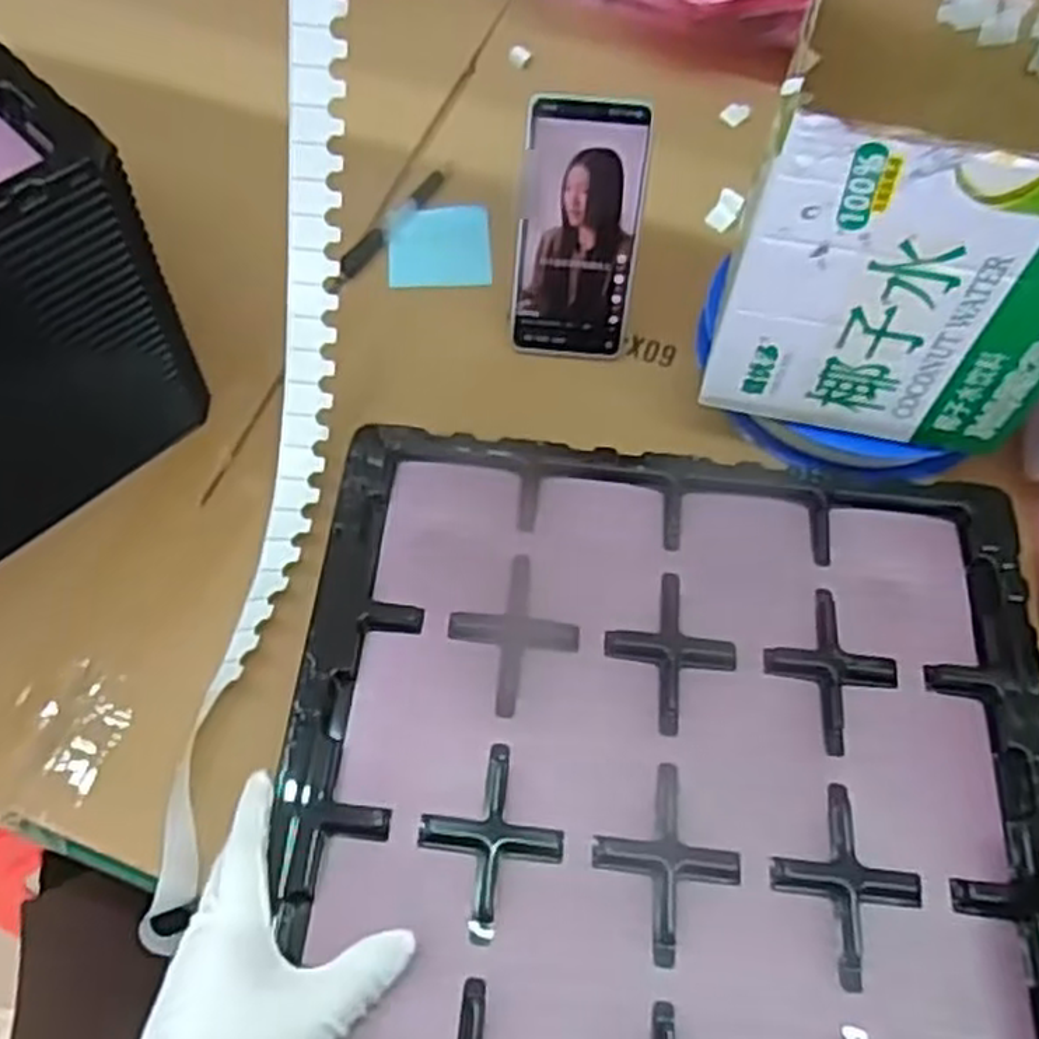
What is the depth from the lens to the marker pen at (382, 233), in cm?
72.6
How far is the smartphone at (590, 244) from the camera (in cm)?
63.1
